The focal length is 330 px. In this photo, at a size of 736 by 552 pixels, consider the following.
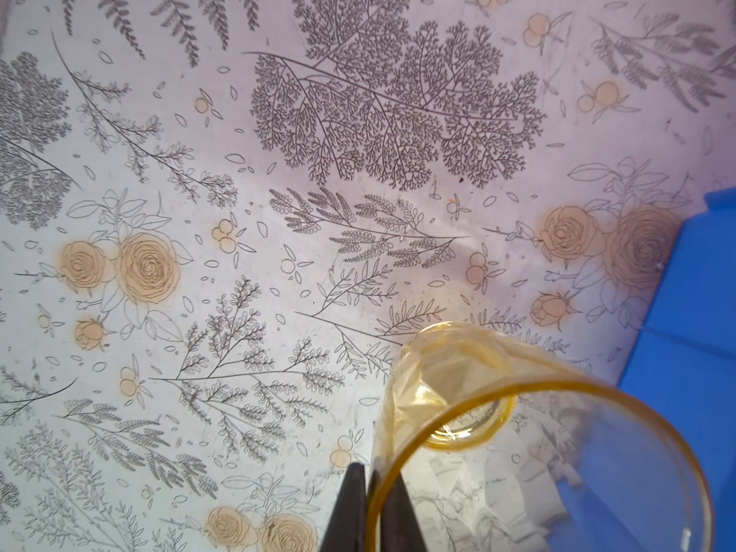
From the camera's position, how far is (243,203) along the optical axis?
0.192 m

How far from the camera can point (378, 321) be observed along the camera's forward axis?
18.9 centimetres

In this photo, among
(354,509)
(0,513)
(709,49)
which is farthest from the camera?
(0,513)

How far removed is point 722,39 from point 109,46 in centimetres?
31.8

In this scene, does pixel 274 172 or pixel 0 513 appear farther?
pixel 0 513

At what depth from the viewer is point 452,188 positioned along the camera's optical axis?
181 millimetres

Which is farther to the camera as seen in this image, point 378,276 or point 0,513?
point 0,513

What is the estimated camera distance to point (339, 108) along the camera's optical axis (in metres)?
0.183

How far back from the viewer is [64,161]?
199mm

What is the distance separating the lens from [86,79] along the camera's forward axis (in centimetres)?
19.4

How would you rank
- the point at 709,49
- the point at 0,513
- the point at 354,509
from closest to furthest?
the point at 354,509
the point at 709,49
the point at 0,513

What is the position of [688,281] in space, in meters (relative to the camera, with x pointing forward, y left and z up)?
(0.152, -0.151, -0.003)

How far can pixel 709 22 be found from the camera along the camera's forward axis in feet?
0.541

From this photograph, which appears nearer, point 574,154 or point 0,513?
point 574,154

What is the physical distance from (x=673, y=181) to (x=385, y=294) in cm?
16.0

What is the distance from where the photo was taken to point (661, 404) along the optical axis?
142mm

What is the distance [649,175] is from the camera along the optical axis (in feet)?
0.563

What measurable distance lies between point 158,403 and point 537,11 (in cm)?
29.6

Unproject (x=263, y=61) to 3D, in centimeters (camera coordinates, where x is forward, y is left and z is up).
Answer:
(18.5, 5.6, 10.8)

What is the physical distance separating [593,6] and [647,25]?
28 mm

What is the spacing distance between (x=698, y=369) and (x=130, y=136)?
29.6 centimetres

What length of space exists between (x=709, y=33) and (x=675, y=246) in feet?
0.320

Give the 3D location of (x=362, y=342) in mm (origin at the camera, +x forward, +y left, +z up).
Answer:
(191, 3, -37)
